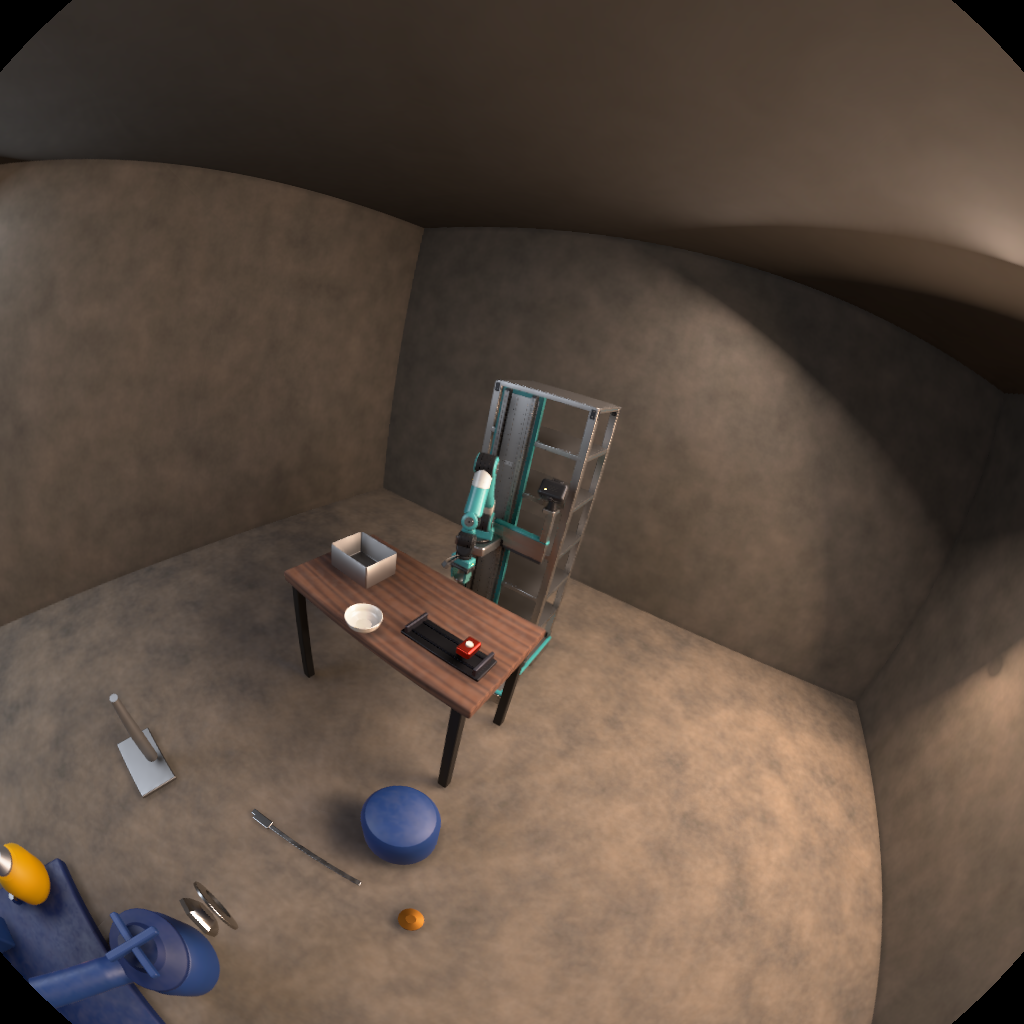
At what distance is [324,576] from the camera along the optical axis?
1.734 m

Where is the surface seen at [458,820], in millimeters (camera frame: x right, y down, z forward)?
(-239, 1379, 1445)

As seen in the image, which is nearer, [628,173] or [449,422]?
[628,173]

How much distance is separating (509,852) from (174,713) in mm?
1796

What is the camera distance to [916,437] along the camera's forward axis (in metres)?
1.852

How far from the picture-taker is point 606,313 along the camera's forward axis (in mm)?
2827

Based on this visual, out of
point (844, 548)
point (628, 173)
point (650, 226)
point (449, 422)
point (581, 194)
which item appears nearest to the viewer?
point (628, 173)

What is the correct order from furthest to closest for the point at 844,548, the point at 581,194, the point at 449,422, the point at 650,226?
the point at 449,422 > the point at 844,548 > the point at 650,226 > the point at 581,194

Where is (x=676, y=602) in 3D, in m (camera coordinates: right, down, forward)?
(1.374, 0.756, 3.155)

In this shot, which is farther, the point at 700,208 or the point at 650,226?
the point at 650,226

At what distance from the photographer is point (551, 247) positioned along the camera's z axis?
2.862m

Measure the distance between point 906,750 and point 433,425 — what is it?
491.2cm

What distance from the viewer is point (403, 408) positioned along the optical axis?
406.5 cm

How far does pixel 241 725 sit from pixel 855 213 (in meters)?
3.691

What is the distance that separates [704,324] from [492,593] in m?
2.356

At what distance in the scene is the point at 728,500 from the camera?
108.26 inches

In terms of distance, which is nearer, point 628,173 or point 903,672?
point 628,173

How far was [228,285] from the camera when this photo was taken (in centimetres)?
208.5

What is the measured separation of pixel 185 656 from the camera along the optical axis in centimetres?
175.1

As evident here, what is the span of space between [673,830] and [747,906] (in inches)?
24.29

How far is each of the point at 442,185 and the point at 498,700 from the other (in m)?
3.288

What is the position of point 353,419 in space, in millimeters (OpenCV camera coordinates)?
(-1566, -914, 3744)

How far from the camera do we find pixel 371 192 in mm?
2312
